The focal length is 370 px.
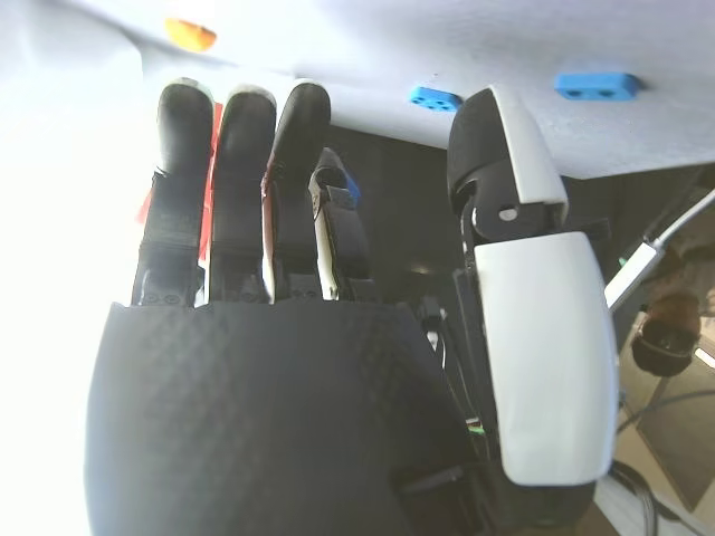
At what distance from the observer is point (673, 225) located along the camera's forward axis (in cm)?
33.8

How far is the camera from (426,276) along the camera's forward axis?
88.2 cm

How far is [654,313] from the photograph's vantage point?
145.3 cm

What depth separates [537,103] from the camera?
0.970 ft

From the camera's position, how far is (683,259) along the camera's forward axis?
133.6 centimetres

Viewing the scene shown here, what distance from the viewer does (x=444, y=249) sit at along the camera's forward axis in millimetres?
865

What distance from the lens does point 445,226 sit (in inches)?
33.53
